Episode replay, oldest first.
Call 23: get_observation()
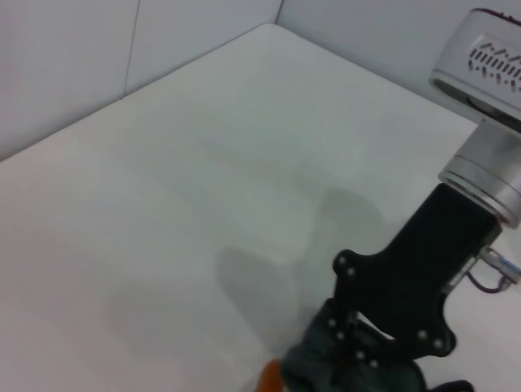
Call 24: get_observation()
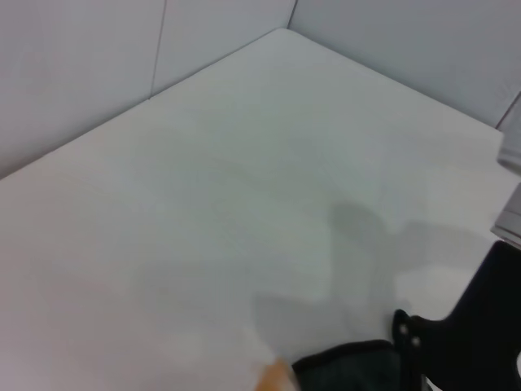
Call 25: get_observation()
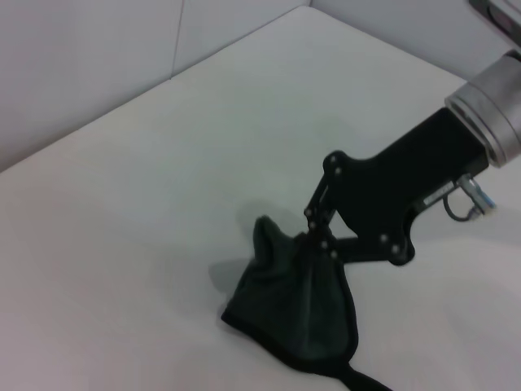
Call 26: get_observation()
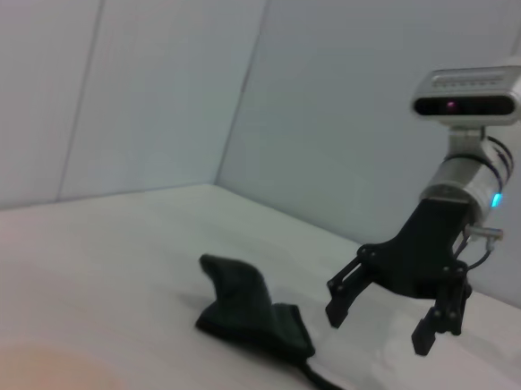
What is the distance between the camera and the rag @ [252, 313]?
17.4 inches
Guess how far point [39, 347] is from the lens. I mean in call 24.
13.4 inches
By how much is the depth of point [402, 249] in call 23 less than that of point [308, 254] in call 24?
5.3 inches
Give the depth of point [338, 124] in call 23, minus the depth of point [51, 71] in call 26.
5.8 inches
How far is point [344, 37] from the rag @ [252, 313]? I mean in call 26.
22.2 inches
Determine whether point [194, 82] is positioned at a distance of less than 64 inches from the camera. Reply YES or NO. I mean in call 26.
YES
